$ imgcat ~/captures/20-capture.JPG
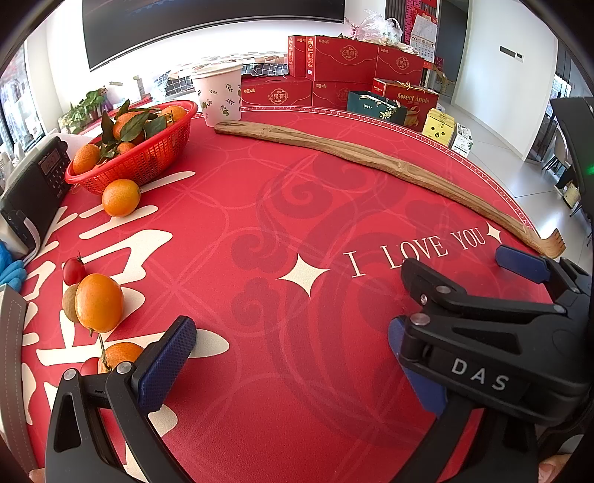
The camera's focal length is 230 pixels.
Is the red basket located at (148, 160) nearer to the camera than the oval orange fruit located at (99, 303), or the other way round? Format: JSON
{"answer": "oval orange fruit"}

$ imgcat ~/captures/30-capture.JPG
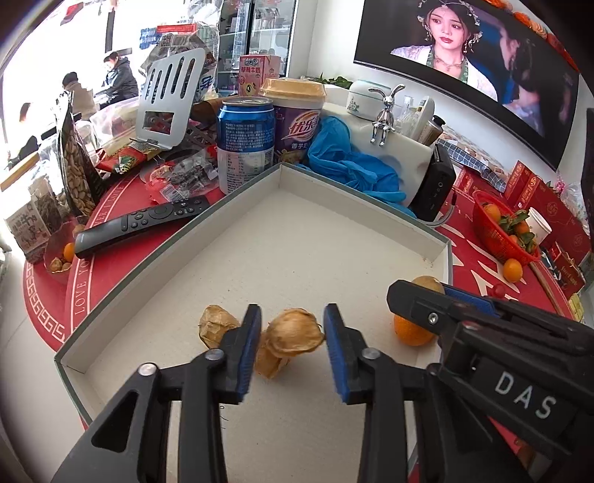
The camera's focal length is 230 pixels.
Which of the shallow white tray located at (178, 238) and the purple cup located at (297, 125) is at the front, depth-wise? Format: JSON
{"answer": "shallow white tray"}

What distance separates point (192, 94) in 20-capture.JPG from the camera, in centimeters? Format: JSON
{"answer_cm": 103.0}

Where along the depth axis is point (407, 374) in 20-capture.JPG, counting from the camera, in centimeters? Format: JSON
{"answer_cm": 7.9}

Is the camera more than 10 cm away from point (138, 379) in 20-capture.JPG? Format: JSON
{"answer": false}

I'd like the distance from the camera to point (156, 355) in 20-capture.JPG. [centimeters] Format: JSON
{"answer_cm": 7.1}

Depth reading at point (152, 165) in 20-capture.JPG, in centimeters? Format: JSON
{"answer_cm": 16.9}

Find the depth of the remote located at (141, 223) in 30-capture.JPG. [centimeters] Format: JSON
{"answer_cm": 18.5}

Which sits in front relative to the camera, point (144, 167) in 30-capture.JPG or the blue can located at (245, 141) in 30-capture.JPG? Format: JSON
{"answer": "blue can located at (245, 141) in 30-capture.JPG"}

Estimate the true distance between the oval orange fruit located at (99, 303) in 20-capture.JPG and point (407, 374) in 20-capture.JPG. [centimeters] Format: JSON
{"answer_cm": 15.7}

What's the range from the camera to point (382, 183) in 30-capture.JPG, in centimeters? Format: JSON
{"answer_cm": 24.9}

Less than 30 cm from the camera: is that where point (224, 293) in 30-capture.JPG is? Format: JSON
{"answer": true}

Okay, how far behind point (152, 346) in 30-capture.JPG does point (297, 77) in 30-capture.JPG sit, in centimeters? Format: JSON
{"answer_cm": 138.0}

